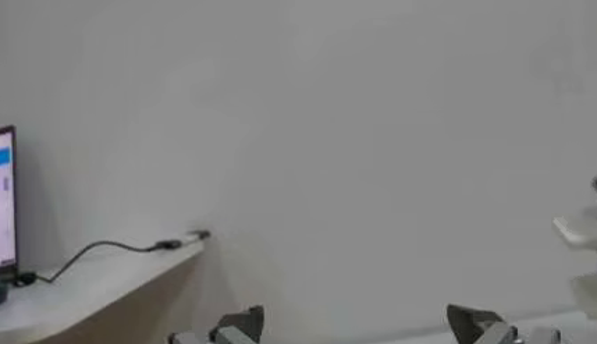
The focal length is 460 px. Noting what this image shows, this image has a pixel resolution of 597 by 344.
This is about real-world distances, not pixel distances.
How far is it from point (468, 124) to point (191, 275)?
0.49 meters

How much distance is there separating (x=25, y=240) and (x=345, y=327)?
0.58 m

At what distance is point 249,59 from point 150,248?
0.31 metres

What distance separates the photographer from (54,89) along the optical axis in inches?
30.88

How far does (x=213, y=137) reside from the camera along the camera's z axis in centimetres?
72.5

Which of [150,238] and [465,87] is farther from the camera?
[150,238]

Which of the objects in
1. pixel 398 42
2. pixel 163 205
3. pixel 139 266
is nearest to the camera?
pixel 139 266

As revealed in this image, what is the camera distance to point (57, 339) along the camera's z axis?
2.699 ft

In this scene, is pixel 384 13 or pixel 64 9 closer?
pixel 384 13

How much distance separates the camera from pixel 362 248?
0.68 m

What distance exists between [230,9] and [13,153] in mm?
423

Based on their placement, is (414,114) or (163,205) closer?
(414,114)

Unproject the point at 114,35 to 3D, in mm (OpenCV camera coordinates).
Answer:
(-284, -211, 751)

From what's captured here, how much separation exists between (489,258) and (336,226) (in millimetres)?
230

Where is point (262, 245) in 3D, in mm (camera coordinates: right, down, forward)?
(-55, 116, 719)

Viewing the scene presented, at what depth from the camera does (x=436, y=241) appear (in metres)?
0.66

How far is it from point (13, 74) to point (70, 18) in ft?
0.46

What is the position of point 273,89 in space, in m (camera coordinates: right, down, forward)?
(-0.035, -0.121, 0.697)

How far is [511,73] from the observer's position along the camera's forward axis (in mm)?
616

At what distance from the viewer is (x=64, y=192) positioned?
796mm

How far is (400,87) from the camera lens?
25.71 inches

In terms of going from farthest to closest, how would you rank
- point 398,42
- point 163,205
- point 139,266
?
point 163,205 → point 398,42 → point 139,266

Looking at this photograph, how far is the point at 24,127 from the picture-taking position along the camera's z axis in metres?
0.80
